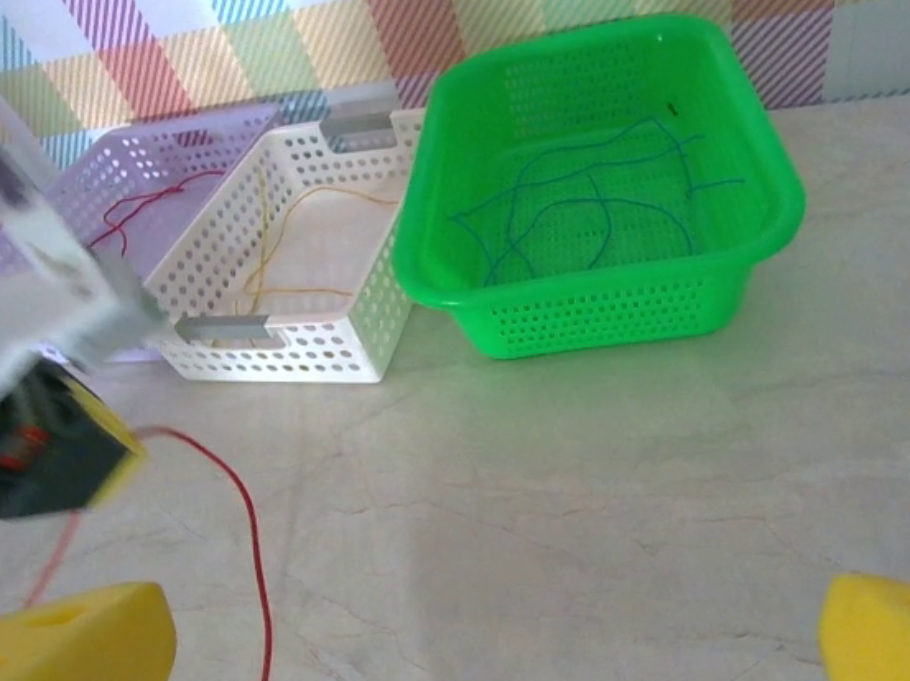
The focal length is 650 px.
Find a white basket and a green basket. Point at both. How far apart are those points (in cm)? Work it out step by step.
White basket: at (301, 338), depth ~ 47.3 cm
Green basket: at (606, 185), depth ~ 60.1 cm
Gap in the image plane ~ 28.9 cm
Depth gap = 60.1 - 47.3 = 12.8 cm
Distance = sqrt(gap in the image plane**2 + depth gap**2) = sqrt(28.9**2 + 12.8**2) = 31.6 cm
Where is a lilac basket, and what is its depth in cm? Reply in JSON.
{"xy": [137, 160], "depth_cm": 80.9}
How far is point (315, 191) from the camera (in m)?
0.71
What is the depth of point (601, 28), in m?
0.62
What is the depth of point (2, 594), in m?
0.45
